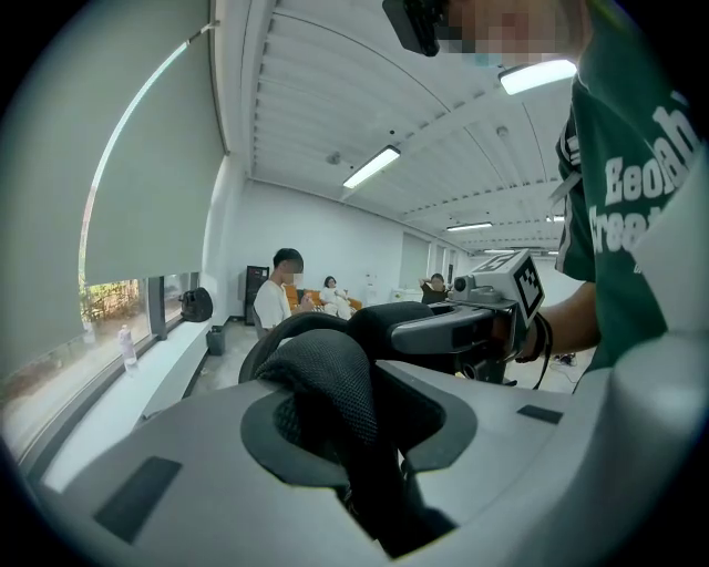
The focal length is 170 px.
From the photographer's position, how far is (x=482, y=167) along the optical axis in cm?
206.8

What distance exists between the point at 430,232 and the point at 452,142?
13.003 feet

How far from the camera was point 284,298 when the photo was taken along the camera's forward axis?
1.153m

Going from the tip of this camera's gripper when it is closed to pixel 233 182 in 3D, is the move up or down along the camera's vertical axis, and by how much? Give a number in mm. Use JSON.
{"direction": "up", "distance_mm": 1539}

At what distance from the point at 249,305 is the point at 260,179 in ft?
8.698

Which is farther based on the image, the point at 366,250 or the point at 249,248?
the point at 366,250

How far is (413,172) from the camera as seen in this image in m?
2.713

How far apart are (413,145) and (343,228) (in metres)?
2.666

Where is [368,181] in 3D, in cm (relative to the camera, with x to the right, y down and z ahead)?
(24.5, -193.5, 298.1)

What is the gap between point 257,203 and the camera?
3.138 meters

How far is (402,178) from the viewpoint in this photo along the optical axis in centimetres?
301.0

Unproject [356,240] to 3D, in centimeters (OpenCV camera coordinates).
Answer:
(1.0, -105.8, 442.1)

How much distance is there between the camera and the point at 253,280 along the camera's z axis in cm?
292.9

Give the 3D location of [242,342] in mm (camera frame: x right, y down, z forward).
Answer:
(-1770, 978, 2227)

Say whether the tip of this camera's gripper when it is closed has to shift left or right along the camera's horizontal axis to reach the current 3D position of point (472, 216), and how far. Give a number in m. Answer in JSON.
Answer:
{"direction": "right", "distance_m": 3.260}

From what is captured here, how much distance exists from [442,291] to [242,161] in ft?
12.602

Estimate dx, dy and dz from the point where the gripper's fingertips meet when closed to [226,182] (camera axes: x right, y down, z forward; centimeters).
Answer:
(-192.1, -150.8, 179.3)

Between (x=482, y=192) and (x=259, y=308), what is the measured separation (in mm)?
4220

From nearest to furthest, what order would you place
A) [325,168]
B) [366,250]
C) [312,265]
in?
[325,168] < [312,265] < [366,250]

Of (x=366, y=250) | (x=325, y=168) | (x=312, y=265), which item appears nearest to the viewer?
(x=325, y=168)

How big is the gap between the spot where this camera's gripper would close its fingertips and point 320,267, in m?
3.971

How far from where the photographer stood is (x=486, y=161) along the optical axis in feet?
6.165

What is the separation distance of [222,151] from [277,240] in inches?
80.84

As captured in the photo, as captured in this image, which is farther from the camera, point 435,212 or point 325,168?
point 435,212

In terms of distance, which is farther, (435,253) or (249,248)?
(435,253)

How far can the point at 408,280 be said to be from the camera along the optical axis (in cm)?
540.2

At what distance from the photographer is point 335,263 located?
4.147 m
